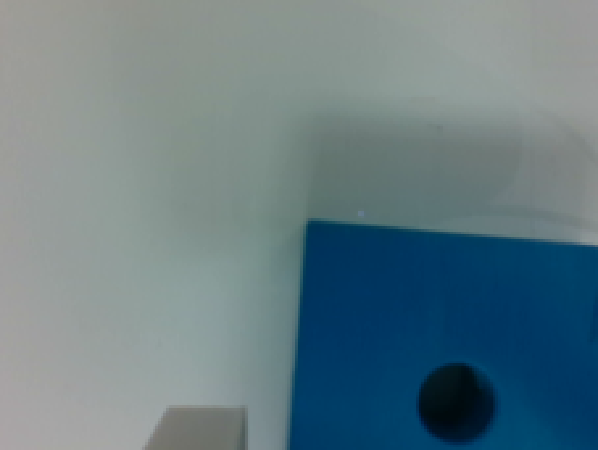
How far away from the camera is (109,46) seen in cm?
19.1

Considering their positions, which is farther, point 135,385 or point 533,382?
point 135,385

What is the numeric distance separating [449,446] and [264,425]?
4.8cm

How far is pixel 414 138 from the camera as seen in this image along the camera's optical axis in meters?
0.194

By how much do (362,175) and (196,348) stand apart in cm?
5.8

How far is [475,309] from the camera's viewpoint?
0.167 meters

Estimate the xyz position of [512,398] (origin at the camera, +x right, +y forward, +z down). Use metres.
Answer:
(0.044, 0.168, 0.036)

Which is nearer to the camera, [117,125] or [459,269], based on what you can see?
[459,269]

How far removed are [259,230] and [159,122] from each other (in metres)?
0.035

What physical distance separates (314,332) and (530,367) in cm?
4.5

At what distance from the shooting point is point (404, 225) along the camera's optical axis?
195mm

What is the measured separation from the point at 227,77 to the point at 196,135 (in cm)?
1.6

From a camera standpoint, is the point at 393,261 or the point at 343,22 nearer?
the point at 393,261

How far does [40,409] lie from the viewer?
7.63 inches

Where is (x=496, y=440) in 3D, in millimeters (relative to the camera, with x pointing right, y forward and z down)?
(41, 168, 45)

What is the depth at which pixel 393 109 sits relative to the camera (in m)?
0.194

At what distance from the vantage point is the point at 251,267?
194mm

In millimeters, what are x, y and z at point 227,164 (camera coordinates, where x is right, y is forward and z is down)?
(-17, 193, -15)

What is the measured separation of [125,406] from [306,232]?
2.61 inches

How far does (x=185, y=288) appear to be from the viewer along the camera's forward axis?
19.4 cm

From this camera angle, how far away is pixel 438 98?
194 mm
